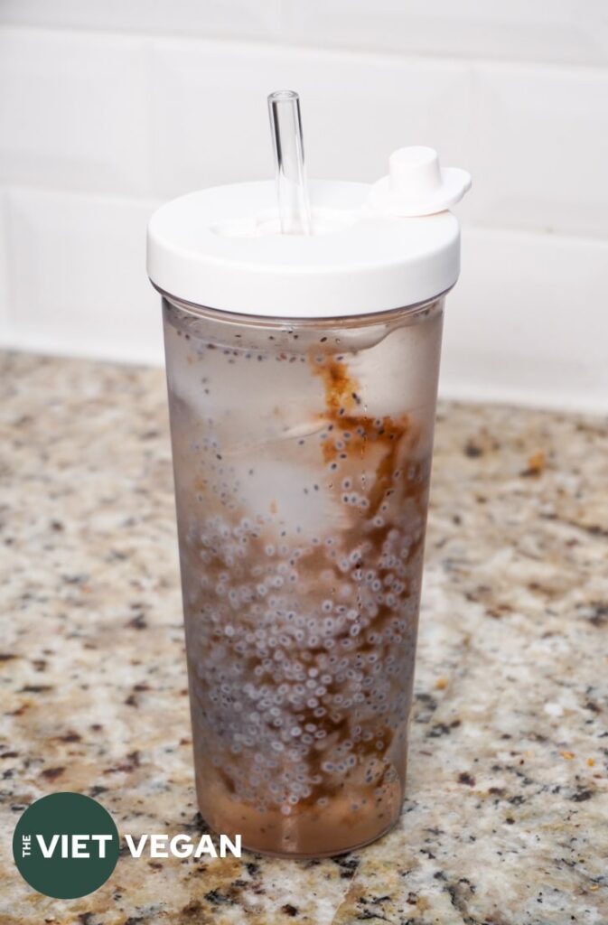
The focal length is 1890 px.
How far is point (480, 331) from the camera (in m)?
0.966
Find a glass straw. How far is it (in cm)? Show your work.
Pixel: (289, 162)
Endpoints: (281, 89), (296, 232)
Size in the image = sqrt((296 - 281)^2 + (232 - 89)^2) = 144 px
Real size ≈ 4.6 cm
Depth = focal length * real size / size in the image = 1890 * 4.6 / 144 = 60.4 cm
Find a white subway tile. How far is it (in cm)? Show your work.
Pixel: (329, 98)
Endpoints: (154, 115), (467, 107)
Size in the image = sqrt((467 - 154)^2 + (115 - 107)^2) = 313 px
Real size ≈ 15.5 cm
Depth = focal length * real size / size in the image = 1890 * 15.5 / 313 = 93.6 cm
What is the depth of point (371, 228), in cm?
59.1
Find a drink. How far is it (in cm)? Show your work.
Pixel: (304, 489)
Endpoints: (288, 94), (294, 854)
Size in the image = sqrt((294 - 288)^2 + (854 - 94)^2) = 760 px
Real size ≈ 24.1 cm
Depth = focal length * real size / size in the image = 1890 * 24.1 / 760 = 59.9 cm
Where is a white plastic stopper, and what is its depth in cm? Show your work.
Pixel: (418, 184)
Endpoints: (371, 191), (470, 177)
Size in the image = sqrt((470 - 371)^2 + (191 - 177)^2) = 100 px
Real size ≈ 3.2 cm
Depth = focal length * real size / size in the image = 1890 * 3.2 / 100 = 60.5 cm
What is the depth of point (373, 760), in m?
0.645
